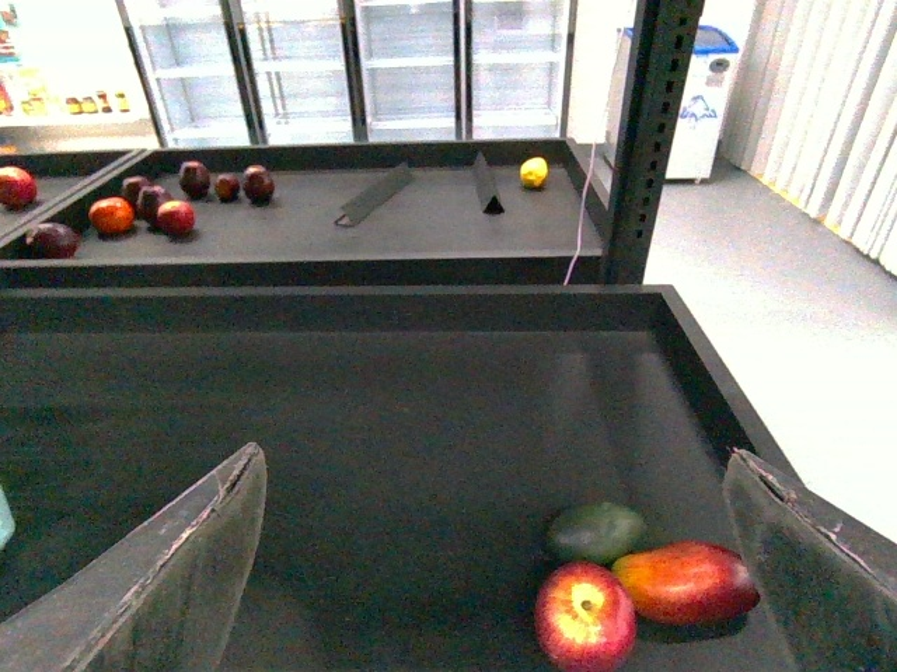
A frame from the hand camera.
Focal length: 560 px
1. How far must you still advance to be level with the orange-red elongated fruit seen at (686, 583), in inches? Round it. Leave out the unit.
9
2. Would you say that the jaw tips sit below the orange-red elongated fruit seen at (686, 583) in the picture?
no
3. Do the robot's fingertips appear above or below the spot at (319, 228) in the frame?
below
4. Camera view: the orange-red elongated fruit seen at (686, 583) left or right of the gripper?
right
